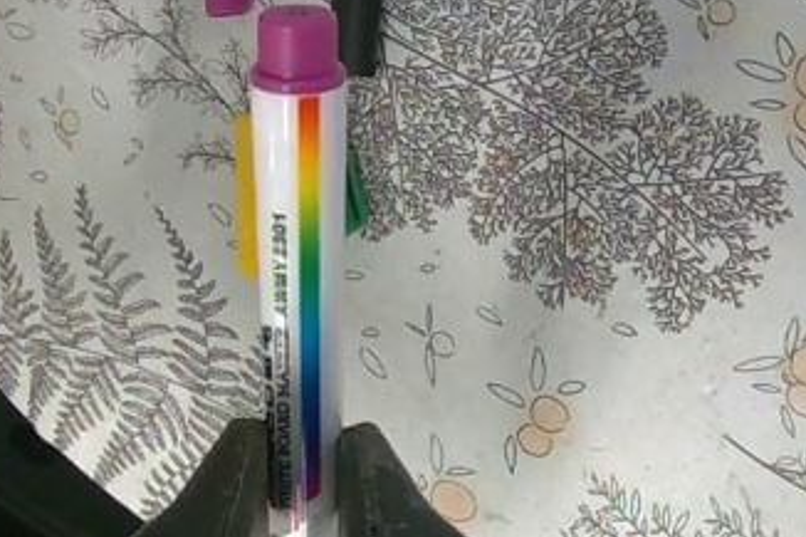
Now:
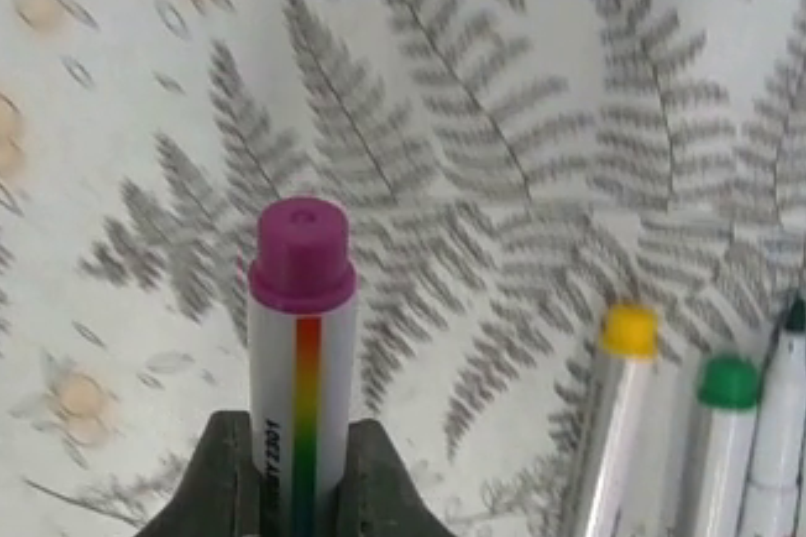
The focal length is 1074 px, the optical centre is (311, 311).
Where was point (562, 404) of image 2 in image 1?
out of view
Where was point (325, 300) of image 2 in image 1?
moved
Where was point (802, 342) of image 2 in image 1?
out of view
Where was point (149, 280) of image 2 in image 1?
out of view
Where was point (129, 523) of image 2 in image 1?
out of view
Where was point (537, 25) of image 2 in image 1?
out of view
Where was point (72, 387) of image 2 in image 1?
out of view
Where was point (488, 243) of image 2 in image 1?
out of view
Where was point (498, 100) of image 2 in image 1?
out of view
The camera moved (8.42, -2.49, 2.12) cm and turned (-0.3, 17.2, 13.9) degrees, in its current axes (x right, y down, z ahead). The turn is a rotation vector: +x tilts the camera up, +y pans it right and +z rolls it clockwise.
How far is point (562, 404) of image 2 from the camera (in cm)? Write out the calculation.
Match in image 1: out of view, so can't triangulate
Depth by eye ~ 20.9 cm
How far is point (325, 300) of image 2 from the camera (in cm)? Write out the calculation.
Match in image 1: it moved, so can't triangulate
Depth by eye ~ 10.4 cm
